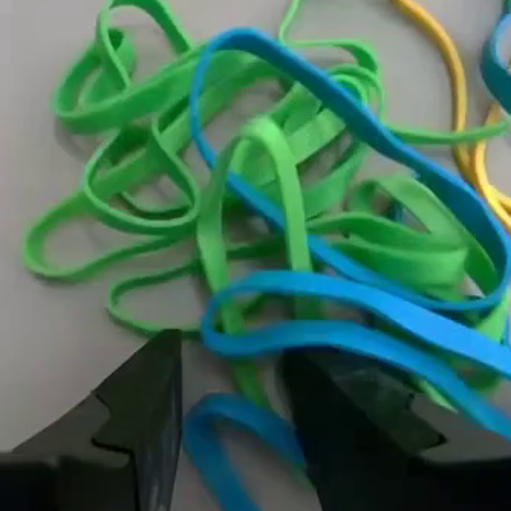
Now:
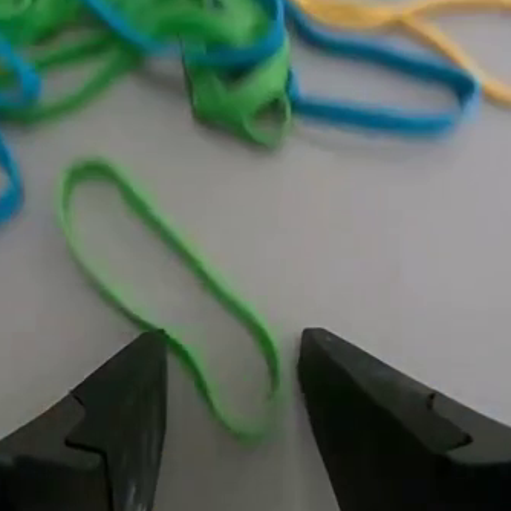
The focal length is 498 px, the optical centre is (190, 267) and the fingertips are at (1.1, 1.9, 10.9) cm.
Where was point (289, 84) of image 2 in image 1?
[506, 336]
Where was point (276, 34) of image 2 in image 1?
[504, 283]
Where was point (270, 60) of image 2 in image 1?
[493, 311]
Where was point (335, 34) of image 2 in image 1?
out of view
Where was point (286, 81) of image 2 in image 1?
[504, 332]
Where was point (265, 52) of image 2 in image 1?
[492, 306]
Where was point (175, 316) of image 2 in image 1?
out of view
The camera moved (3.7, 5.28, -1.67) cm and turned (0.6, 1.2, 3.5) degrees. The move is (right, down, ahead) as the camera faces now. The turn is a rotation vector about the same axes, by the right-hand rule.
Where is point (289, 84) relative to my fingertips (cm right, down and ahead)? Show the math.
In image 1: (506, 336)
Lens distortion: small
Corrected for the turn = (506, 336) rotated by (-0.6, -1.2, -3.5) degrees = (496, 321)
Disparity in y = 321 − 84 = 237 px
Pixels from centre = 321 − 267 = 54 px
Depth = (focal length × move down − pixels from centre × move ahead) ÷ disparity = (498 × 5.28 − 54 × (-1.67)) ÷ 237 = (2629.44 − (-90.18)) ÷ 237 = 2719.62 ÷ 237 = 11.5 cm
Right of the camera = (x − centre x) × depth ÷ focal length = (289 − 190) × 11.5 ÷ 498 = 2.3 cm
Down from the camera = (y − centre y) × depth ÷ focal length = (84 − 267) × 11.5 ÷ 498 = -4.2 cm
Offset = (right, down, depth) − fingertips = (2.3, -4.2, 11.5) − (1.1, 1.9, 10.9) = (1.2, -6.1, 0.6) cm
Between the fingers? no
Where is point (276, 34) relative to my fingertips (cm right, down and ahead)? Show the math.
In image 1: (504, 283)
Lens distortion: small
Corrected for the turn = (504, 283) rotated by (-0.6, -1.2, -3.5) degrees = (490, 269)
Disparity in y = 269 − 34 = 235 px
Pixels from centre = 269 − 267 = 2 px
Depth = (focal length × move down − pixels from centre × move ahead) ÷ disparity = (498 × 5.28 − 2 × (-1.67)) ÷ 235 = (2629.44 − (-3.34)) ÷ 235 = 2632.78 ÷ 235 = 11.2 cm
Right of the camera = (x − centre x) × depth ÷ focal length = (276 − 190) × 11.2 ÷ 498 = 1.9 cm
Down from the camera = (y − centre y) × depth ÷ focal length = (34 − 267) × 11.2 ÷ 498 = -5.2 cm
Offset = (right, down, depth) − fingertips = (1.9, -5.2, 11.2) − (1.1, 1.9, 10.9) = (0.8, -7.1, 0.3) cm
Between the fingers? no
